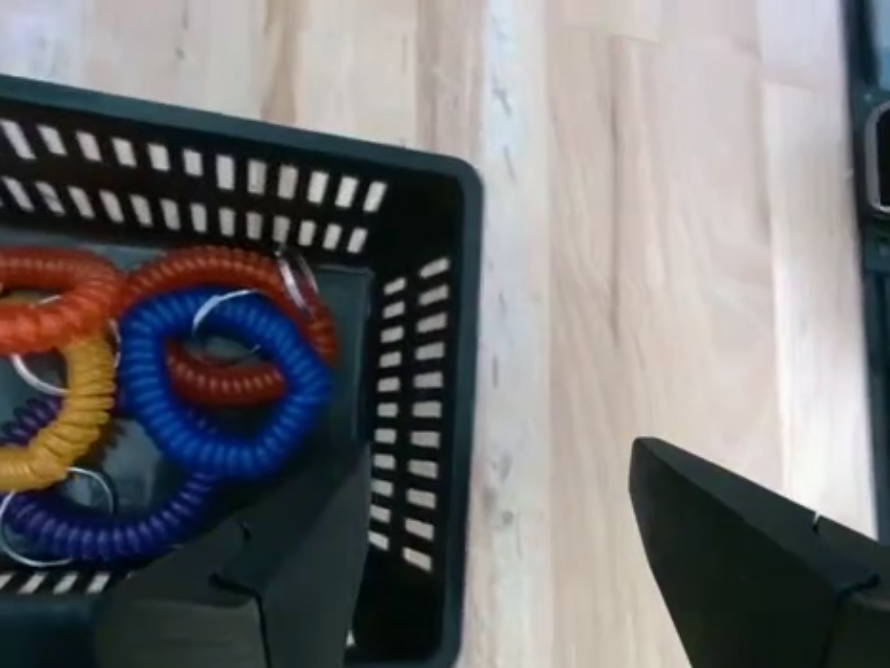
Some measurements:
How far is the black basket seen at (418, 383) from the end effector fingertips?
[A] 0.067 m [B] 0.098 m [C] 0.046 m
[C]
